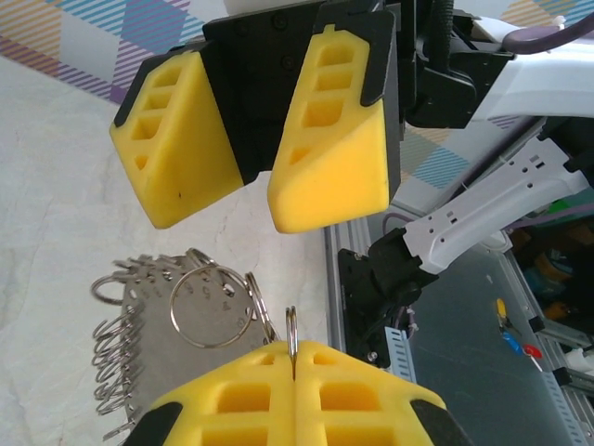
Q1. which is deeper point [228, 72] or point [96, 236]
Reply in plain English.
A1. Probably point [96, 236].

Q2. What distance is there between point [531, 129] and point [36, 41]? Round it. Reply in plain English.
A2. Close to 90 cm.

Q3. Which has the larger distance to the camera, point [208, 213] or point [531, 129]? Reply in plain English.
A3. It's point [531, 129].

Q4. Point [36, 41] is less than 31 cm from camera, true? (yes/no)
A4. No.

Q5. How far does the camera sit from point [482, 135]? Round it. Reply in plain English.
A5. Maybe 72 cm.

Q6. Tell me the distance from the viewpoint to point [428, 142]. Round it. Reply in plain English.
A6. The depth is 73 cm.

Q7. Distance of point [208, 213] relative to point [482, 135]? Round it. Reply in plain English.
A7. It's about 56 cm.

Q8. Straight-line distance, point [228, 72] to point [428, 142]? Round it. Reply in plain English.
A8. About 66 cm apart.

